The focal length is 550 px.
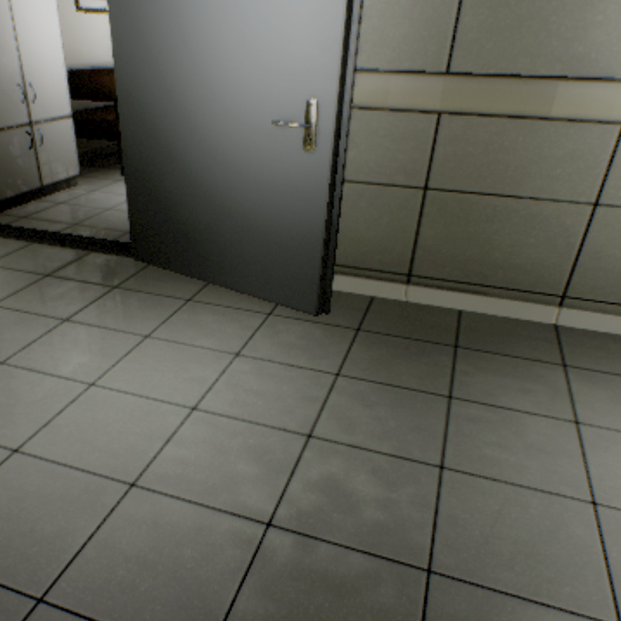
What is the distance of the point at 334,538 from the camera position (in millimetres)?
1678

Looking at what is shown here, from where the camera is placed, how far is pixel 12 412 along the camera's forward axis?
2.11 m

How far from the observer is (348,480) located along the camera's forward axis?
1.93 metres

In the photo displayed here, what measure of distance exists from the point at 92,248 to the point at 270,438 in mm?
2440

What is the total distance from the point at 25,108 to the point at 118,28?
211 cm

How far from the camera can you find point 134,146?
336cm

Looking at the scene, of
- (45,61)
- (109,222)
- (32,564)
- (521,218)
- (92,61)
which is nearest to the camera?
(32,564)

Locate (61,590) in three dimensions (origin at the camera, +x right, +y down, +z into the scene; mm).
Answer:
(-699, 787, 1393)

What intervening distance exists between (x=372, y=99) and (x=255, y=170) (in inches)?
27.0

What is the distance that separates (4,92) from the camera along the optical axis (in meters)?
4.48

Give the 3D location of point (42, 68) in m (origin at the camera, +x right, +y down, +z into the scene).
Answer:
(-2.35, -2.07, 4.88)

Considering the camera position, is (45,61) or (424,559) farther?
(45,61)

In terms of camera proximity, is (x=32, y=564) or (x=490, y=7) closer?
(x=32, y=564)

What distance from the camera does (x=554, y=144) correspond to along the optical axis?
9.74 ft

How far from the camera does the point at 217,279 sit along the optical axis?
3.36 m

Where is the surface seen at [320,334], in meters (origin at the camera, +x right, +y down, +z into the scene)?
(0.04, 0.14, 2.95)

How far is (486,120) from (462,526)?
2.05 m

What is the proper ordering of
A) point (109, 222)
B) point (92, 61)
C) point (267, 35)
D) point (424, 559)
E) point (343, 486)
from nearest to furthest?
1. point (424, 559)
2. point (343, 486)
3. point (267, 35)
4. point (109, 222)
5. point (92, 61)

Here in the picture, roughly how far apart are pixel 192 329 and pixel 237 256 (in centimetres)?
55

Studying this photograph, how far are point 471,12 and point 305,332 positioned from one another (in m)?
1.64

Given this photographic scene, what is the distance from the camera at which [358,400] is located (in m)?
2.41

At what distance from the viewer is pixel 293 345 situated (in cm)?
283

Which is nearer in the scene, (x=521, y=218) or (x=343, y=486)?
(x=343, y=486)
